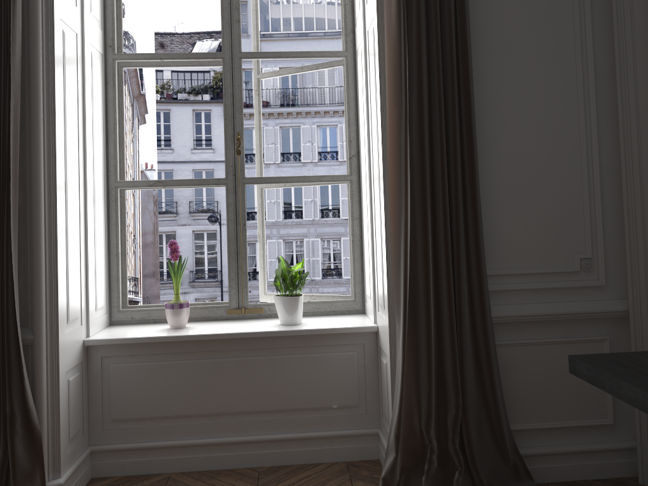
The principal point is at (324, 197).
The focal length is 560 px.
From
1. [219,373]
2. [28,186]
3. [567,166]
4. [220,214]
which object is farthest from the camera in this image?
[220,214]

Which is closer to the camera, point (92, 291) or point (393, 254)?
point (393, 254)

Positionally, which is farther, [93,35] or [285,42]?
[285,42]

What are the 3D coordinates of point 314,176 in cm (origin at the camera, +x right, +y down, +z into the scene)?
(-6, -12, 326)

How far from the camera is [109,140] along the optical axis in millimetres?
3181

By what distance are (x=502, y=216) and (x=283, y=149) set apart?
378 cm

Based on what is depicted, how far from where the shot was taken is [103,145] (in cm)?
315

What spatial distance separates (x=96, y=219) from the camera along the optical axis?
298 centimetres

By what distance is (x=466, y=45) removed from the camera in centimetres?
254

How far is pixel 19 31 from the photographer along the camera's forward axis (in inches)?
94.8

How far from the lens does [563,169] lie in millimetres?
2681

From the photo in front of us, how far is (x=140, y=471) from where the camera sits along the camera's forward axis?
2803mm

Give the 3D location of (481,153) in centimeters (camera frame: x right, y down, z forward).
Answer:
(75, -21, 266)

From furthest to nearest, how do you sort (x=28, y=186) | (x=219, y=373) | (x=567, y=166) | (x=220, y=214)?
(x=220, y=214), (x=219, y=373), (x=567, y=166), (x=28, y=186)

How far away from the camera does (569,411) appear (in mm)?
2623

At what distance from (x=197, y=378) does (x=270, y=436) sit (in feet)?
1.56

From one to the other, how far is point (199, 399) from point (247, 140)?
3671mm

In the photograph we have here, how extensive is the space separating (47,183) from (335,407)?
178cm

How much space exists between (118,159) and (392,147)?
64.0 inches

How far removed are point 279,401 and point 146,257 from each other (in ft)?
11.3

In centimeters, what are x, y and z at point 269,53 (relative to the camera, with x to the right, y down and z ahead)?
(-32, -84, 327)

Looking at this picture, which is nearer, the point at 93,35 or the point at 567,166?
the point at 567,166

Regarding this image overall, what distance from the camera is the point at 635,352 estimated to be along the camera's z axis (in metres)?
1.93
